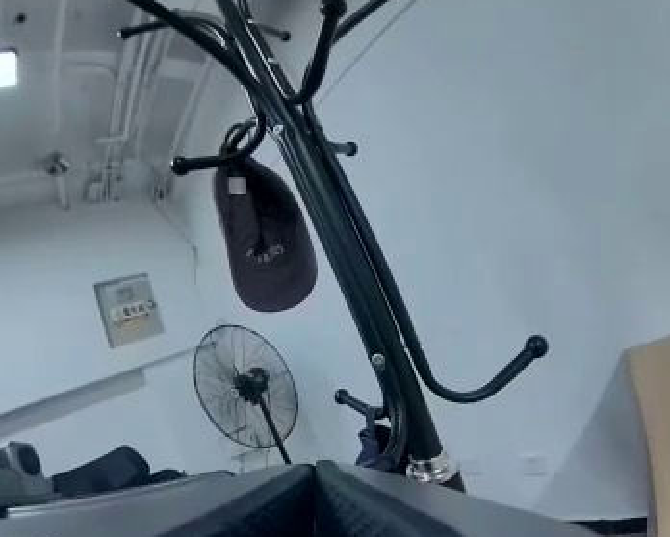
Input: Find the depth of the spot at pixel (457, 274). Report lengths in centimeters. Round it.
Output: 109 cm
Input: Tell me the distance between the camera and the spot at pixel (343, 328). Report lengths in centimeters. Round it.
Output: 155 cm
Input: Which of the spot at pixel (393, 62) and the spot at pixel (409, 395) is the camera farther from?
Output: the spot at pixel (393, 62)
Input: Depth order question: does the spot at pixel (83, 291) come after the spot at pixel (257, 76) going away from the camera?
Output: yes
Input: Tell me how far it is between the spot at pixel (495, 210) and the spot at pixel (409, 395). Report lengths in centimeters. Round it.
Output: 93 cm
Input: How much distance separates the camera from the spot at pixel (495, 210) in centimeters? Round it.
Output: 97 cm
